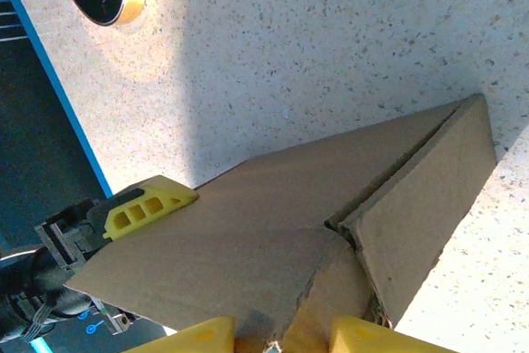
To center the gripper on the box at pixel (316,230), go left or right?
Right.
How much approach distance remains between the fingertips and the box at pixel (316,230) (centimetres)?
2.9 cm.
